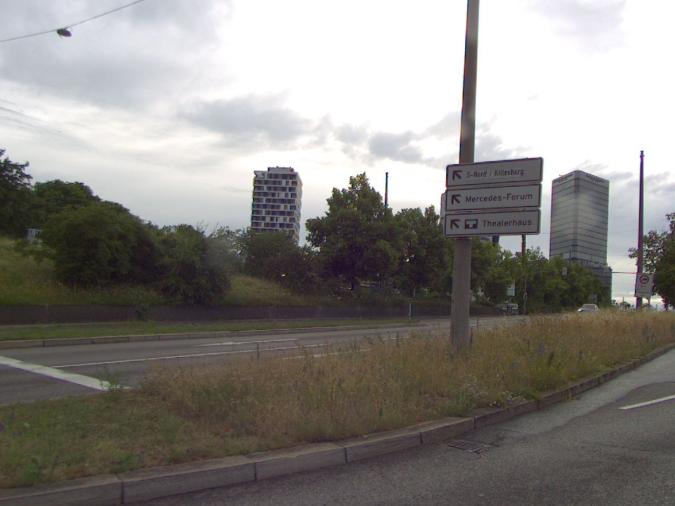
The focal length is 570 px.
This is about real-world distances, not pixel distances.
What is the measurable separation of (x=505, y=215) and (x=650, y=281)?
40.5 metres

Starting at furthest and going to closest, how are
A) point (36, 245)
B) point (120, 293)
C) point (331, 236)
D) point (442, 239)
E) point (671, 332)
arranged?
point (442, 239)
point (331, 236)
point (36, 245)
point (120, 293)
point (671, 332)

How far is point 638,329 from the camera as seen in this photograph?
65.6 ft

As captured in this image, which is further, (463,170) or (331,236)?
(331,236)

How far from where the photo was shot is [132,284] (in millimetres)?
30233

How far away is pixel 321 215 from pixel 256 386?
141 ft

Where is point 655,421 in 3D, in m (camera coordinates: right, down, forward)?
(4.10, 2.10, 7.39)

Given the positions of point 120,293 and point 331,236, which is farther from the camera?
point 331,236

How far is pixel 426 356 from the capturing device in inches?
406

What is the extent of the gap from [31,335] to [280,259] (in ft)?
91.9

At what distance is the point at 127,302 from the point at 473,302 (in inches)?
1822

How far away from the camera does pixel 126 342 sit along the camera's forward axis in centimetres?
1482

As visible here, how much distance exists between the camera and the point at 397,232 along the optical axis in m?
49.4

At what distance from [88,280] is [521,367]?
24.0 metres

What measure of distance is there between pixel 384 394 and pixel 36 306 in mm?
21442

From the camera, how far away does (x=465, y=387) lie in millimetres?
7992

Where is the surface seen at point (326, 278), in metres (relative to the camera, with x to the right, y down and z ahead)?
(-0.94, 1.94, 45.07)

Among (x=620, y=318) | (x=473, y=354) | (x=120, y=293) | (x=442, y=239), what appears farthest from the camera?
(x=442, y=239)

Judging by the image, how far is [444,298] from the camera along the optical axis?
59408 millimetres

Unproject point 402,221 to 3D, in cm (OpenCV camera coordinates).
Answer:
(542, -248, 4832)

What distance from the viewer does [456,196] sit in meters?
12.5

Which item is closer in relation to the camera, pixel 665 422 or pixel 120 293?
pixel 665 422

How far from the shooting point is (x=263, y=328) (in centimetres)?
2119
